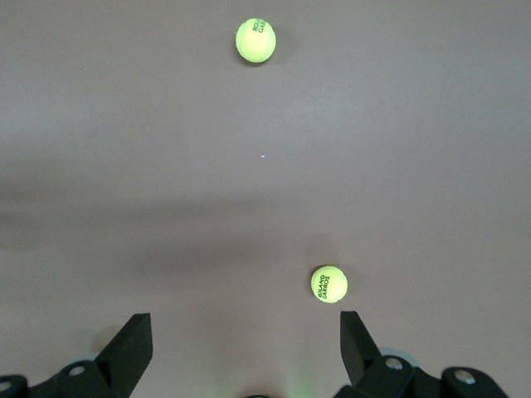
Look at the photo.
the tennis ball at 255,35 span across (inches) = 2.6
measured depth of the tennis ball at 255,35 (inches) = 20.6
